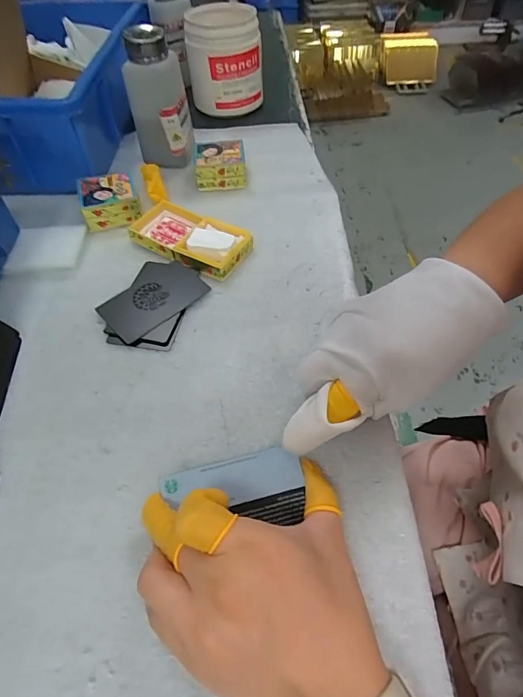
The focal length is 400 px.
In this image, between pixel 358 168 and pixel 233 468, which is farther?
pixel 358 168

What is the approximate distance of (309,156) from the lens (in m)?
0.475

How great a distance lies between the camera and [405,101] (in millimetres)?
2065

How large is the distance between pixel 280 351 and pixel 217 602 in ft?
0.578

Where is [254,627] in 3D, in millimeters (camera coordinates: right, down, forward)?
(-3, 114, 164)

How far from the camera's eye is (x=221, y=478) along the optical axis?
0.794ft

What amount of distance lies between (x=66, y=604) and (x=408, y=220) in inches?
66.81

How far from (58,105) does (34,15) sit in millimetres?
329

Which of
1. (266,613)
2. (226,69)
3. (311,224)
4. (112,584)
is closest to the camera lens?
(266,613)

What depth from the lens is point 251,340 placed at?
31.2cm

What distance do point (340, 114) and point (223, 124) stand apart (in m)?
1.770

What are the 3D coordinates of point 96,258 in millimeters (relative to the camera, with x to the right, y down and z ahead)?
(-155, -84, 376)

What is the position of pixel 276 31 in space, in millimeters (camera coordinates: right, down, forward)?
(28, -575, 727)

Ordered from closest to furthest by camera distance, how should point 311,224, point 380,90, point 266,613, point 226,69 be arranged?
point 266,613 → point 311,224 → point 226,69 → point 380,90

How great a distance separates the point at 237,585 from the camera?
6.67 inches

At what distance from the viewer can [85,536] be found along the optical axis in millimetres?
235

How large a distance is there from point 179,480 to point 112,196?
0.288 m

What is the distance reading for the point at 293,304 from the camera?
0.338 meters

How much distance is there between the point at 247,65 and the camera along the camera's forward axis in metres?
0.496

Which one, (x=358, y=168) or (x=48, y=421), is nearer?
(x=48, y=421)

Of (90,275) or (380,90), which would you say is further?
(380,90)

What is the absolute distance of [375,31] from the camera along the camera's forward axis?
2192 millimetres

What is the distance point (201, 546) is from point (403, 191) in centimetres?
183.4
